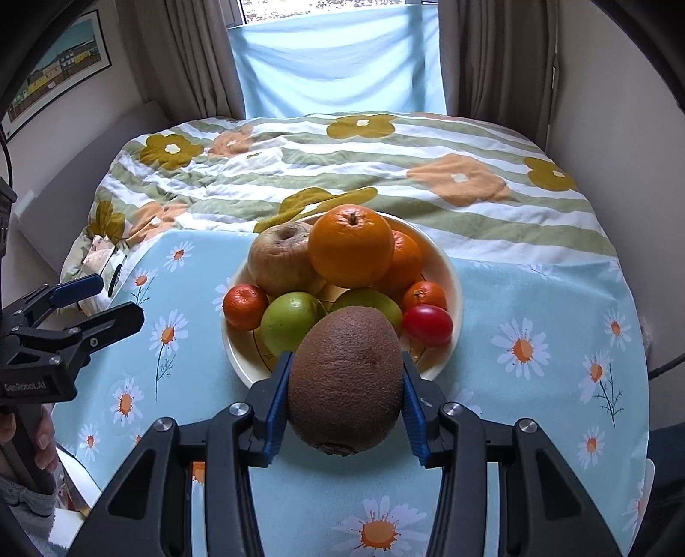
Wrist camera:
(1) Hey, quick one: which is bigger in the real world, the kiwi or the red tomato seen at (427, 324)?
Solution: The kiwi.
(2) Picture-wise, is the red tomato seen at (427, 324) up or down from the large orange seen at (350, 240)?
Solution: Down.
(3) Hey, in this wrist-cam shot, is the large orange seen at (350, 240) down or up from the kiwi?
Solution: Up.
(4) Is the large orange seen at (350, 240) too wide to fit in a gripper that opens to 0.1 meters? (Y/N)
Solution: N.
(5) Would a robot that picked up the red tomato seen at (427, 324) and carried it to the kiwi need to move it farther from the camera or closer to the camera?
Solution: Closer.
